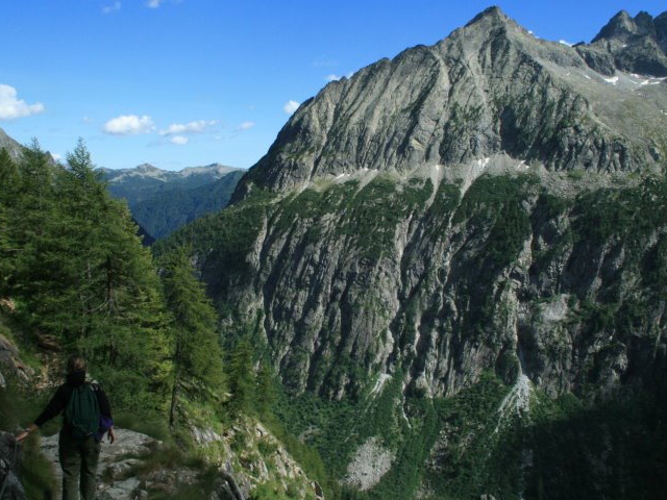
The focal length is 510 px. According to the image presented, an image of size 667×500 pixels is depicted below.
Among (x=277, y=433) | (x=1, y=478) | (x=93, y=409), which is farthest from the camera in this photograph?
(x=277, y=433)

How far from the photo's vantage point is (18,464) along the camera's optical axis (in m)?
10.7

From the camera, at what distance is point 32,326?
2559 cm

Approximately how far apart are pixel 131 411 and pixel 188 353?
7.44m

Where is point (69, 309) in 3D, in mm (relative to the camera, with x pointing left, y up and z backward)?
(12699, -2878, -24338)

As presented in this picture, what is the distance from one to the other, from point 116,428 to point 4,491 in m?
8.69

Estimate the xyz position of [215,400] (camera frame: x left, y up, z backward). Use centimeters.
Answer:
(902, -1142, -3859)

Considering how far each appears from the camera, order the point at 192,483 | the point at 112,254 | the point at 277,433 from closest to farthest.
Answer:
the point at 192,483
the point at 112,254
the point at 277,433

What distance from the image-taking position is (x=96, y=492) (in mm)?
12953

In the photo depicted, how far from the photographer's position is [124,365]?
1055 inches

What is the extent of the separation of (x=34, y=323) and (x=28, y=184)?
856 inches

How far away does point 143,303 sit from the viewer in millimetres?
26955

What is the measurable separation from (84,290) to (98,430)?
15.9 meters

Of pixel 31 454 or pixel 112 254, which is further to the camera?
pixel 112 254

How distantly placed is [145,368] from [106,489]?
52.1 feet

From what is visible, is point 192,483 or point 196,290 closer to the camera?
point 192,483

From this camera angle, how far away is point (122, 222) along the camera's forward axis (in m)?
27.8

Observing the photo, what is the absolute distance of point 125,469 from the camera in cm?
1421

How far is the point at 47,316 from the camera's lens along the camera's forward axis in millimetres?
24181

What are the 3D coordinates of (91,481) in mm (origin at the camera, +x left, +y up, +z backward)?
(5384, -5139, -11222)

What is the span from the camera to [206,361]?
100 feet

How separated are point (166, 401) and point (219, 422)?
15.1 metres

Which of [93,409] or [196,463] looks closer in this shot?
[93,409]
